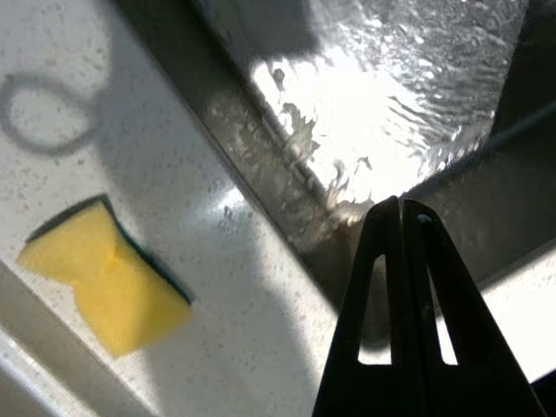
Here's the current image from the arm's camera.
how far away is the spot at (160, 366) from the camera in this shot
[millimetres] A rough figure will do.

367

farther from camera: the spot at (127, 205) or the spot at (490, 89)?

spot at (490, 89)

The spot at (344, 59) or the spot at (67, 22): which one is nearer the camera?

spot at (67, 22)

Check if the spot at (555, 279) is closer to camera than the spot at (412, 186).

Yes.

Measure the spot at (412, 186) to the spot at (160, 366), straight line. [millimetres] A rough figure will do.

319

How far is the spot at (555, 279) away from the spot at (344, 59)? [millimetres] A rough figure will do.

295

